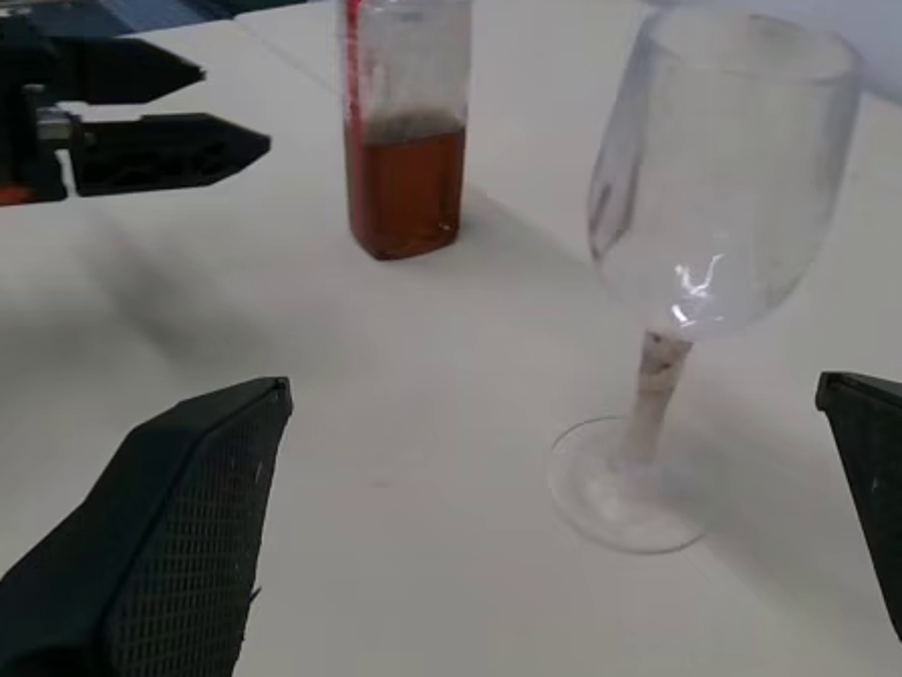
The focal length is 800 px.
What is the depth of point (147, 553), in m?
0.064
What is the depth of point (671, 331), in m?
0.232
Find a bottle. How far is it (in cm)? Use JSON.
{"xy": [403, 15], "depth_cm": 32.9}
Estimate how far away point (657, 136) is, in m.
0.199
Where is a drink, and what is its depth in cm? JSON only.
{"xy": [409, 156], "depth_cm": 37.5}
